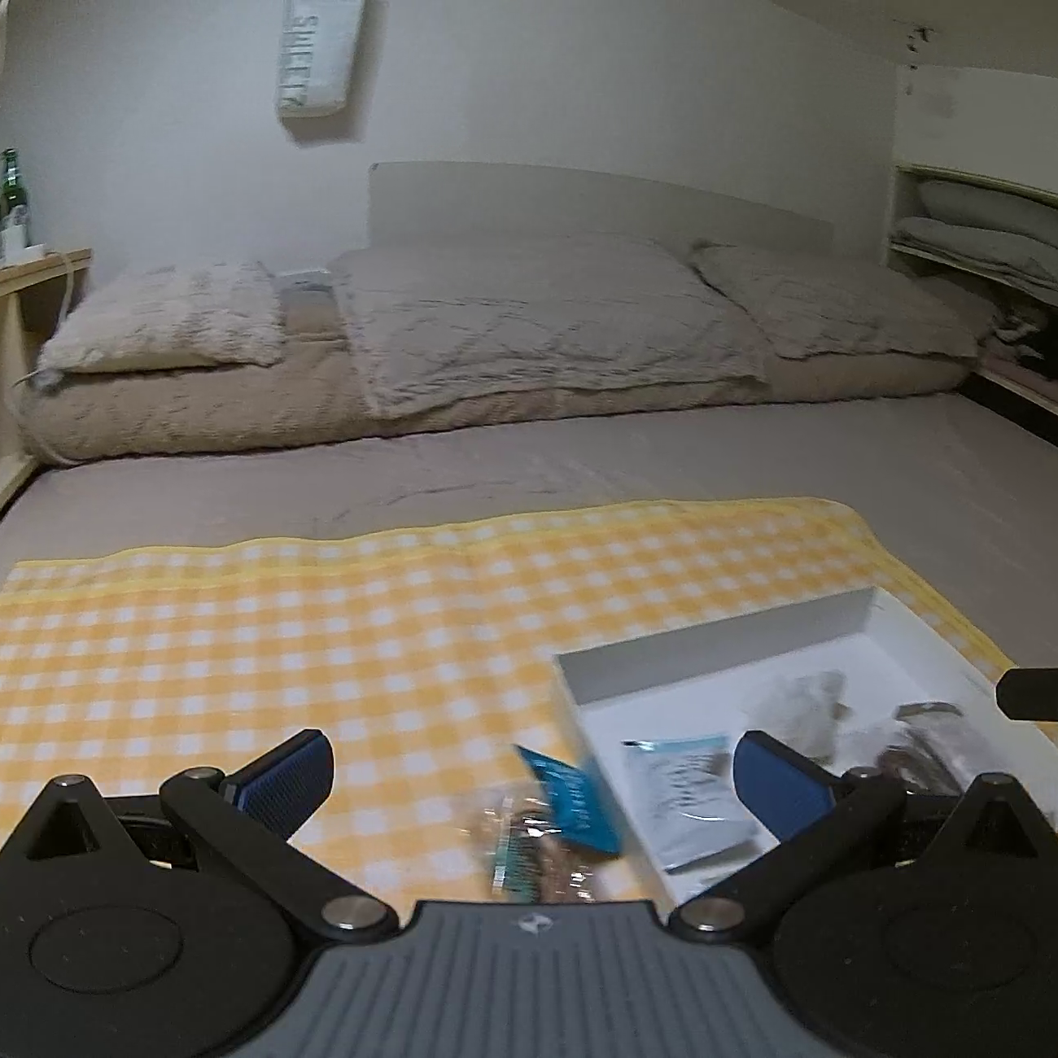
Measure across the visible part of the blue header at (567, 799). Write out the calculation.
True span ≈ 2.7 cm
Endpoints: (550, 808), (595, 786)
Span in the image = √((595 - 550)² + (808 - 786)²) = 50 px
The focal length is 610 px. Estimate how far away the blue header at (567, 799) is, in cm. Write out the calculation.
Depth = focal length · true span / span in the image = 610 · 2.7 / 50 = 32.9 cm
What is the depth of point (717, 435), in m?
0.869
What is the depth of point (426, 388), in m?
0.804
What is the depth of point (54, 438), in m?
0.637
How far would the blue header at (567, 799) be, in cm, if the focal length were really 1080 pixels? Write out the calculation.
Depth = focal length · true span / span in the image = 1080 · 2.7 / 50 = 58.3 cm
